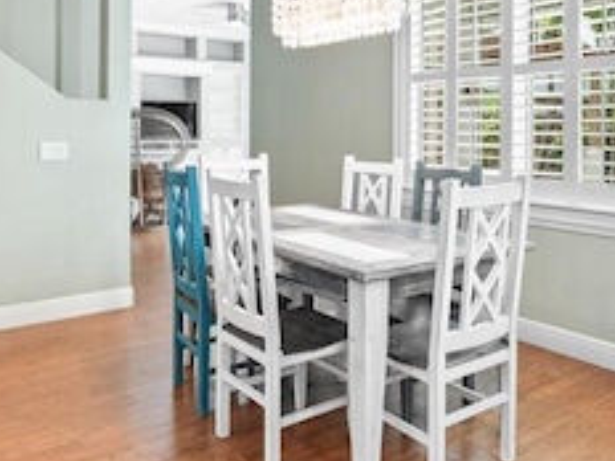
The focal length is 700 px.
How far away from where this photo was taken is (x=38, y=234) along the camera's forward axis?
15.0ft

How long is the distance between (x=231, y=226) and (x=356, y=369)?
69cm

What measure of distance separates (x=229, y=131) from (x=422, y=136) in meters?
6.99

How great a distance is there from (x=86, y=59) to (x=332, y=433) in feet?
14.5

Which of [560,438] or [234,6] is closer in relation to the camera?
[560,438]

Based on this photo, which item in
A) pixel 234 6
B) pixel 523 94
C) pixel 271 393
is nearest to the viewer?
pixel 271 393

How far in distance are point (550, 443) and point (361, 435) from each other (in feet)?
2.90

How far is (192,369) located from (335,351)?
4.53 feet

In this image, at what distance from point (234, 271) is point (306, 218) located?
803 millimetres

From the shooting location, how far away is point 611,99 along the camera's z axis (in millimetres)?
3366

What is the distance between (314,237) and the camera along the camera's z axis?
292cm

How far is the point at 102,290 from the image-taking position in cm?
486

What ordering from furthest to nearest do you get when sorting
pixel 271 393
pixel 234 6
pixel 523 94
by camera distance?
pixel 234 6 > pixel 523 94 > pixel 271 393

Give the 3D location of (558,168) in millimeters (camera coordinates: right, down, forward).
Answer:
(1375, -354, 3713)

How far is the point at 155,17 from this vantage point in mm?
9848

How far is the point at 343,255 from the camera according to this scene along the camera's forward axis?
250 centimetres

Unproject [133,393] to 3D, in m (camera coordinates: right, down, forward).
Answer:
(-0.78, 0.72, 3.45)

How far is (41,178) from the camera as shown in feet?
14.9

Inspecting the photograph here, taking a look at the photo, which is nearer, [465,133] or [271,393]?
[271,393]

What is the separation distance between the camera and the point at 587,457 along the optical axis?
8.88ft

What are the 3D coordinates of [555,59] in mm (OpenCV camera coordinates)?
(1346, -933, 3593)

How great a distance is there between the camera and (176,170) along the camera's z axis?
3039 mm
